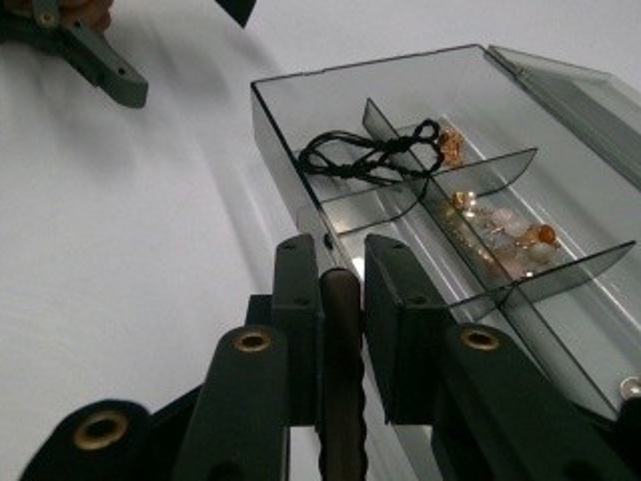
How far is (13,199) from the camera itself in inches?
7.80

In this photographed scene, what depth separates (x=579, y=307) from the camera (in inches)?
7.22

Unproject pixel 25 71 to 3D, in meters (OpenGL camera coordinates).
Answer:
(-0.182, 0.104, -0.258)

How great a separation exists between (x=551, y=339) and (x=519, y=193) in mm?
94

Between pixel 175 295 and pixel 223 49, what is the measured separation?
0.190 metres

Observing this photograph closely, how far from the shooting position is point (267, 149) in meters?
0.198

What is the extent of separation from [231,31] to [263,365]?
11.76 inches

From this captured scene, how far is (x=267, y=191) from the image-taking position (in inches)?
8.42

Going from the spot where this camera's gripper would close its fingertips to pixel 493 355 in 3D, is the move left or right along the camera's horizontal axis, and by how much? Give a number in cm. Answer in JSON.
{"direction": "right", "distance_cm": 2.1}

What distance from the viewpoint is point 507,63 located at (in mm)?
219

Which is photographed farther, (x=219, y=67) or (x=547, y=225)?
(x=219, y=67)

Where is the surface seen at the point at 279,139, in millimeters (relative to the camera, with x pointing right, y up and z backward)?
(-16, 39, -168)

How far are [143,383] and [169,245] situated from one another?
0.202 feet

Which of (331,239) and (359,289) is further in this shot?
(331,239)

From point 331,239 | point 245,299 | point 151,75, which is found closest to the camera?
point 331,239

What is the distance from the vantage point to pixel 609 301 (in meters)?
0.186

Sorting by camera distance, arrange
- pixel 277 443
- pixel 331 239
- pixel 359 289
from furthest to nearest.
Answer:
pixel 331 239
pixel 359 289
pixel 277 443

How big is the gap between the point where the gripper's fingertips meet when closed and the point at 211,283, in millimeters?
83

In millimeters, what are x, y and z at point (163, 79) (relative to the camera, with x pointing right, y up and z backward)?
(-97, 100, -265)

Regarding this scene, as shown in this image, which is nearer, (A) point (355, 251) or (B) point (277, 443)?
(B) point (277, 443)

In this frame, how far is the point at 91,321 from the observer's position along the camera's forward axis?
16.5cm

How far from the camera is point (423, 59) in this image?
0.708 ft

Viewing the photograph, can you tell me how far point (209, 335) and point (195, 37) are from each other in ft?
0.740

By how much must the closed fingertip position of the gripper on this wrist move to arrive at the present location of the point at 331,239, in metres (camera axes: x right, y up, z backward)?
(-0.001, 0.007, -0.026)

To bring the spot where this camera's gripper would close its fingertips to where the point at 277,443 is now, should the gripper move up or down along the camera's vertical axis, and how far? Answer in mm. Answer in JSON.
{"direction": "down", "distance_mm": 16}

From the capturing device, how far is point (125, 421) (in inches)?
2.12

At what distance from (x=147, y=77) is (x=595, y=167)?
246 mm
